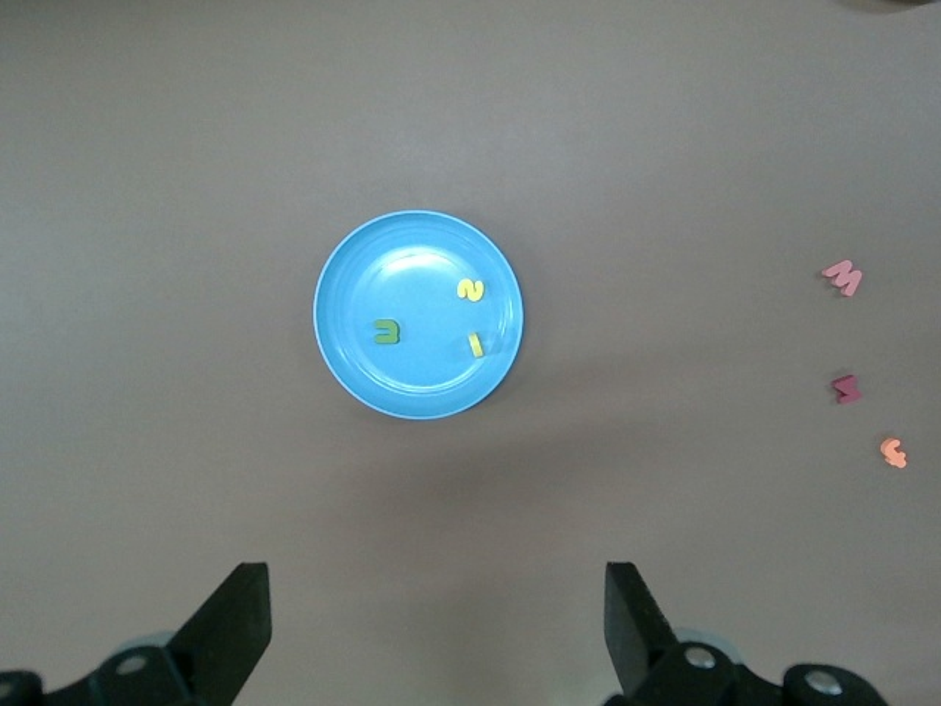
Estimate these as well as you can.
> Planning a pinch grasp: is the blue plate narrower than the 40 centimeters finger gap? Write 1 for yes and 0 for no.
1
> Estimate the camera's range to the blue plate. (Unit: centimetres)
55.4 centimeters from the camera.
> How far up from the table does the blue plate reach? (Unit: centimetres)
It's 2.0 centimeters tall.
